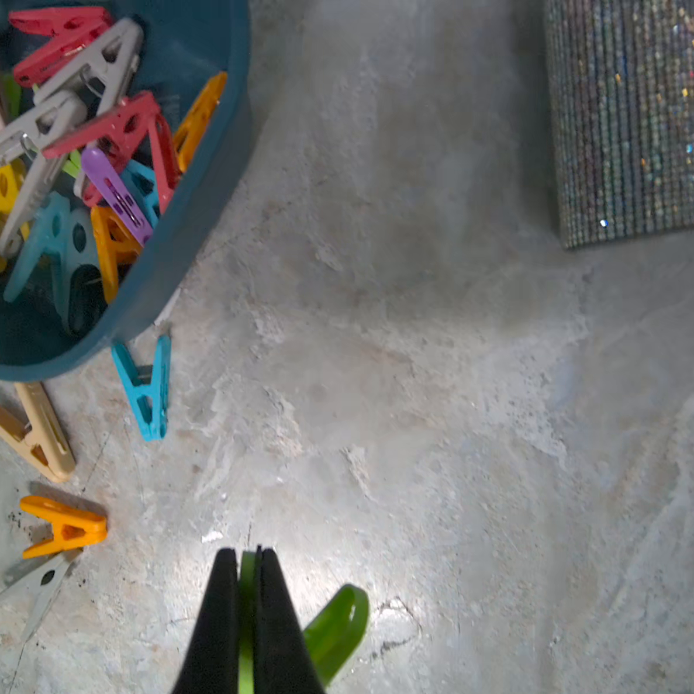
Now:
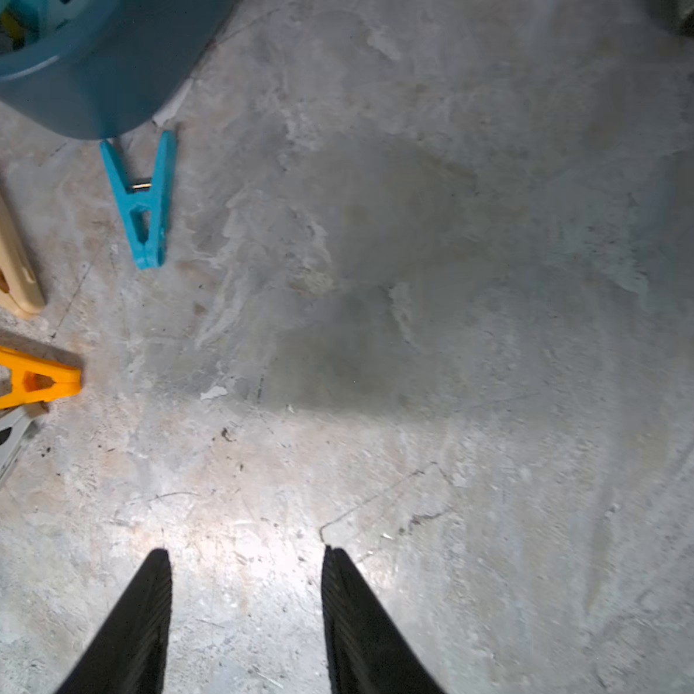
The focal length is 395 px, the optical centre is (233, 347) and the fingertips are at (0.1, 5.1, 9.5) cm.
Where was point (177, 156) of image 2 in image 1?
[172, 348]
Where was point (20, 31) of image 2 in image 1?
[47, 265]
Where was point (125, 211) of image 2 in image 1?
[133, 399]
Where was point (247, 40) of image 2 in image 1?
[220, 258]
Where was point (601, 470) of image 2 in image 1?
[541, 606]
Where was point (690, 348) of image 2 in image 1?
[608, 502]
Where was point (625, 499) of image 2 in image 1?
[564, 632]
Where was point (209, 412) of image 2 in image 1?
[209, 552]
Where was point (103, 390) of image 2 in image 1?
[124, 533]
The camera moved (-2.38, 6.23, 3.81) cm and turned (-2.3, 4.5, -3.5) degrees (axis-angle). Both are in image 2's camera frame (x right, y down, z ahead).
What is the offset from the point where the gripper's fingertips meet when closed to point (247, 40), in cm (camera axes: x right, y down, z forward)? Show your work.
Same point in image 1: (220, 258)
Lens distortion: small
Corrected for the turn = (220, 258) rotated by (2.3, -4.5, 3.5) degrees = (195, 239)
Shift in y = 239 - 40 = 199 px
Pixels from centre = 239 - 347 = -108 px
Depth = (focal length × move down - pixels from centre × move ahead) / shift = (395 × 6.23 - (-108) × 3.81) / 199 = (2460.85 - (-411.48)) / 199 = 2872.33 / 199 = 14.4 cm
Right of the camera ≈ 0.5 cm
Down from the camera ≈ -10.4 cm
Offset = (right, down, depth) - fingertips = (0.5, -10.4, 14.4) - (0.1, 5.1, 9.5) = (0.4, -15.5, 4.9) cm
If I closed now, would that point be between the fingertips? no
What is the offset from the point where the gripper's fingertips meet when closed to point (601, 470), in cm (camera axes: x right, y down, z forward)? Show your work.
Same point in image 1: (541, 606)
Lens distortion: small
Corrected for the turn = (541, 606) rotated by (2.3, -4.5, 3.5) degrees = (473, 587)
Shift in x = 473 - 601 = -128 px
Pixels from centre = 473 - 233 = 240 px
Depth = (focal length × move right - pixels from centre × move ahead) / shift = (395 × (-2.38) - 240 × 3.81) / (-128) = (-940.1 - 914.4) / (-128) = -1854.5 / (-128) = 14.5 cm
Right of the camera ≈ 13.5 cm
Down from the camera ≈ 4.2 cm
Offset = (right, down, depth) - fingertips = (13.5, 4.2, 14.5) - (0.1, 5.1, 9.5) = (13.4, -0.9, 5.0) cm
If I closed now, would that point be between the fingertips? no
